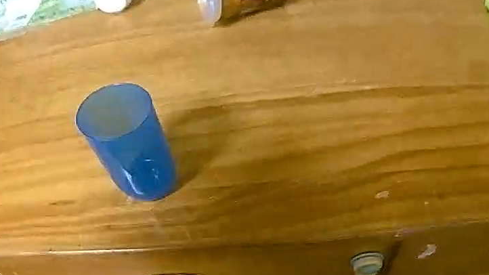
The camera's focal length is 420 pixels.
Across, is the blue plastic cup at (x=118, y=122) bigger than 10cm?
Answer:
No
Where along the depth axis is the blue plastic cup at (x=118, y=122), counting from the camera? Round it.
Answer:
32cm
